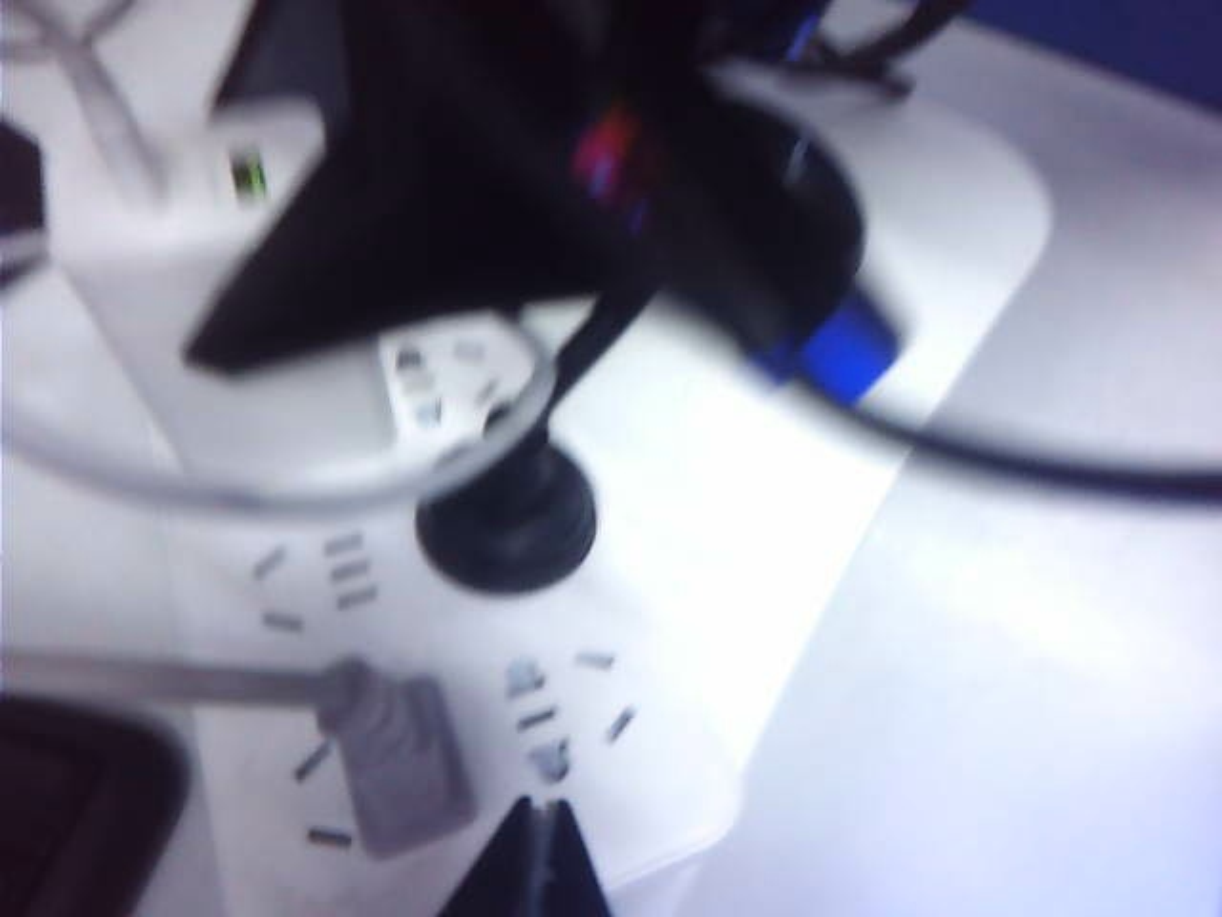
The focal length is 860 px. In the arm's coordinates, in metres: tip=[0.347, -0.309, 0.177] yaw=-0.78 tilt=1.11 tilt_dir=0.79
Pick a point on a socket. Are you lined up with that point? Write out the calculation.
Socket: pixel (764, 574)
Where the gripper would land if lowered straight down: below the image
Gap right in the image ≈ 0.046 m
Gap up in the image ≈ 0.079 m
Image right, in the arm's axes = (cos(yaw), sin(yaw)) = (cos(-0.78), sin(-0.78)) = (0.711, -0.703)
Image up, in the arm's axes = (-sin(yaw), cos(yaw)) = (0.703, 0.711)
Move = gap right · image right + gap up · image up = 0.046 · (0.711, -0.703) + 0.079 · (0.703, 0.711) = (0.088, 0.024) m
New position = tip + move = (0.347, -0.309) + (0.088, 0.024) = (0.435, -0.285) m
Length of the move = √(0.088² + 0.024²) = 0.091 m
Lined up (within 0.02 m)? 0.091 ≥ 0.02, so no
